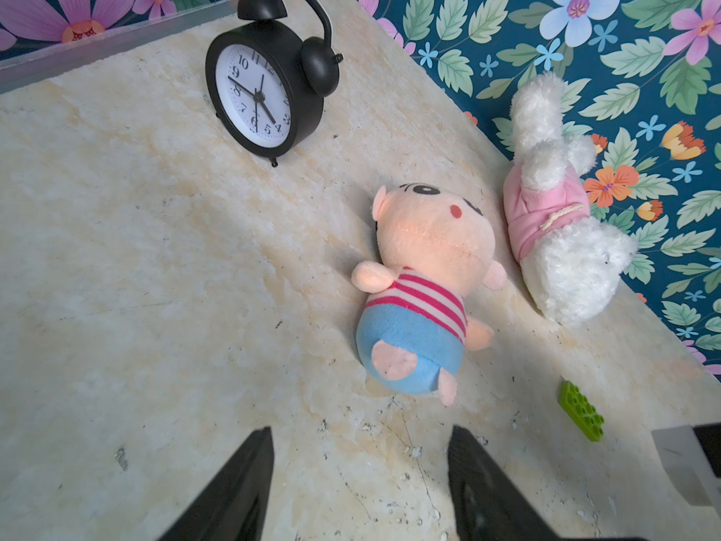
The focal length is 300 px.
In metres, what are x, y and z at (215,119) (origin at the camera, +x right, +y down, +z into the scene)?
(-0.130, -0.127, 0.274)

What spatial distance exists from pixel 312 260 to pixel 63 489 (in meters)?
0.192

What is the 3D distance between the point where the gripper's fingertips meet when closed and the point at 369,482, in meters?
0.158

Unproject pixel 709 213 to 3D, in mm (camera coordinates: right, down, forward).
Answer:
(560, -87, 478)

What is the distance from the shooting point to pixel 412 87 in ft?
1.532

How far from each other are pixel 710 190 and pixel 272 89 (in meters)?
0.649

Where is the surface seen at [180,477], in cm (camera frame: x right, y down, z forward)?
(-10.3, 11.1, 17.4)

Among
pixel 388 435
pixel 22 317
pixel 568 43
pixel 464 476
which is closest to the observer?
pixel 464 476

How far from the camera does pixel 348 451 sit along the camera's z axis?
8.76 inches

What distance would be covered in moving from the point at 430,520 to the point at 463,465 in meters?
0.203

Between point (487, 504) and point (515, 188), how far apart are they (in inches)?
16.54

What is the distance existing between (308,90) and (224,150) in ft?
0.295

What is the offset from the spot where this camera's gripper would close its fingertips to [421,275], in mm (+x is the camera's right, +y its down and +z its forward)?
(45, -48, 137)

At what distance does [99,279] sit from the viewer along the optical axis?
0.191 metres

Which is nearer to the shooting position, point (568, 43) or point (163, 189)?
point (163, 189)

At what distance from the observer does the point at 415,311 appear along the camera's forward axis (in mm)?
217

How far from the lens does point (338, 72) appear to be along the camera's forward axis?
236 millimetres

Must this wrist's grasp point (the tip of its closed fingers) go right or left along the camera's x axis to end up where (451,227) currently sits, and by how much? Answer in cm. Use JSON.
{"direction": "right", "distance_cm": 6.9}

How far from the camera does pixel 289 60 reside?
0.729 ft

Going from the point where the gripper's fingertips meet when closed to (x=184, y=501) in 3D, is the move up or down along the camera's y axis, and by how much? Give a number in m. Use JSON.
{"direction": "down", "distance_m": 0.071}

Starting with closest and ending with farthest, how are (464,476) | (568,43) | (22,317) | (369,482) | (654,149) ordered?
1. (464,476)
2. (22,317)
3. (369,482)
4. (568,43)
5. (654,149)

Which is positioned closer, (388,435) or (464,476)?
(464,476)

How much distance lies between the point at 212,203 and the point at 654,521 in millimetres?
595

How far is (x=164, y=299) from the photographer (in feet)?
0.668

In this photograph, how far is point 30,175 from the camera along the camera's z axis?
19.5cm

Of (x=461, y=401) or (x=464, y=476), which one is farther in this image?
(x=461, y=401)

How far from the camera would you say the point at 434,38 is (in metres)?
0.483
